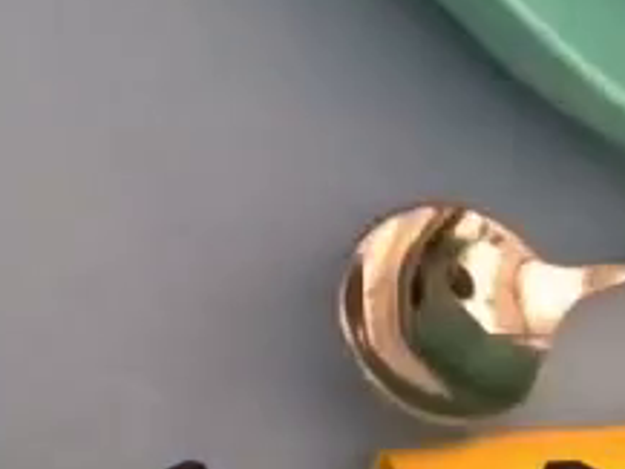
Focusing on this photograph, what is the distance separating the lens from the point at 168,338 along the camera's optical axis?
0.529ft

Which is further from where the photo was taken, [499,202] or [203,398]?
[499,202]

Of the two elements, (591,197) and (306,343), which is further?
(591,197)

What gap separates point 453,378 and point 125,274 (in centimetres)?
6.1

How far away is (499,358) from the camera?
0.17 meters

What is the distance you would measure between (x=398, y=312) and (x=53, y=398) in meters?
0.06

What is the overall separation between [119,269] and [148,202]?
1.4 centimetres

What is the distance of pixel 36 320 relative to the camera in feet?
0.50

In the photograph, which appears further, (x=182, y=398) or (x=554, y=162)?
(x=554, y=162)

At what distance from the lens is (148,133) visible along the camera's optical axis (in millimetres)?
171

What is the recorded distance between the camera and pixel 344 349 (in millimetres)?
175

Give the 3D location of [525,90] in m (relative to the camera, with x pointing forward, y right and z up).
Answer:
(0.214, 0.048, 0.032)

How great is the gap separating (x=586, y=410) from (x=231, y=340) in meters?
0.08

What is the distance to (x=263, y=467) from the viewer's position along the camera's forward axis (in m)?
0.16

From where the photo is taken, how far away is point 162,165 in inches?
6.72

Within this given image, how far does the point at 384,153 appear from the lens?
0.19 m

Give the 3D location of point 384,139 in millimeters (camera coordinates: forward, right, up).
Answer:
(194, 15, 19)

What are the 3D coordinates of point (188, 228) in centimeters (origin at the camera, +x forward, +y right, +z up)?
(16.9, -2.2, 0.1)

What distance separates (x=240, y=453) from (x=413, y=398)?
0.106 ft

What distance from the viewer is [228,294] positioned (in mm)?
169

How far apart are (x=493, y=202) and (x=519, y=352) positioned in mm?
43
